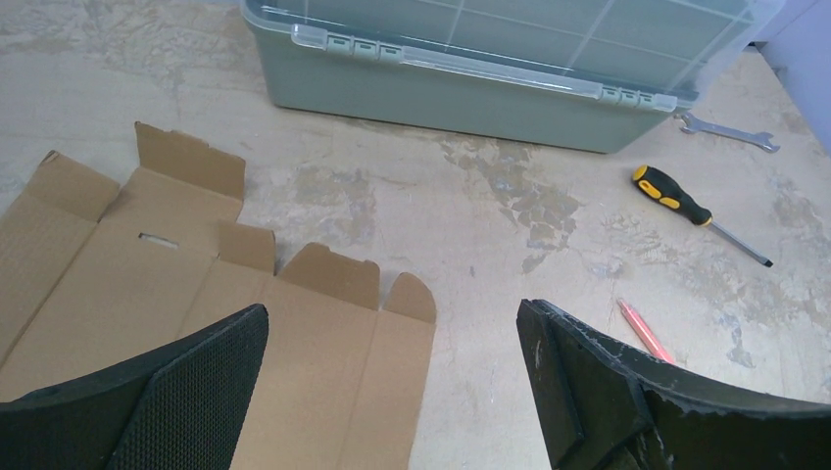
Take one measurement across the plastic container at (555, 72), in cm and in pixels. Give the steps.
Actual span ≈ 40.6 cm
Edges: (266, 76), (715, 76)
Span in the image = 715 - 266 = 449 px
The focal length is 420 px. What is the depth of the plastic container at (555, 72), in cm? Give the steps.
Depth = focal length × actual span / span in the image = 420 × 40.6 / 449 = 38.0 cm
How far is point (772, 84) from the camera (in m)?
0.677
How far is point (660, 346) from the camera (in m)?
0.402
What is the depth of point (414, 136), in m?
0.440
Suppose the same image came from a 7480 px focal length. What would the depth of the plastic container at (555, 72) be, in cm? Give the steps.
Depth = focal length × actual span / span in the image = 7480 × 40.6 / 449 = 676.4 cm
